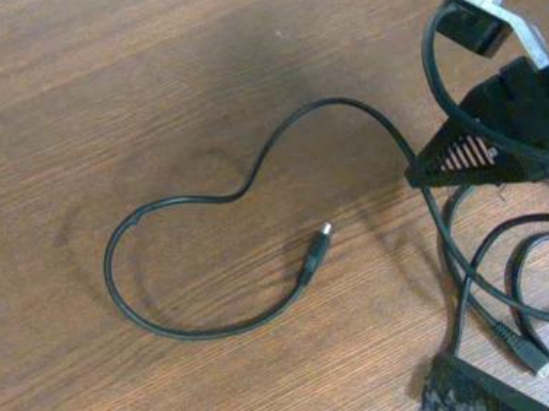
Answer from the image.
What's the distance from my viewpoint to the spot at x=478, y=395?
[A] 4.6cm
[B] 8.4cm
B
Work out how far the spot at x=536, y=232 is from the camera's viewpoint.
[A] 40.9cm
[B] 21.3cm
A
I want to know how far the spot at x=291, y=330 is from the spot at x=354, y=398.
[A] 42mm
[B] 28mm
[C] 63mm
C
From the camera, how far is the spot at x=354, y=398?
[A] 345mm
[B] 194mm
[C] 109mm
A
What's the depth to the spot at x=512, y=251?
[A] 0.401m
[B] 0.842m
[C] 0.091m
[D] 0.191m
A
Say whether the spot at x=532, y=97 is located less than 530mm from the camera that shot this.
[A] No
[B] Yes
B
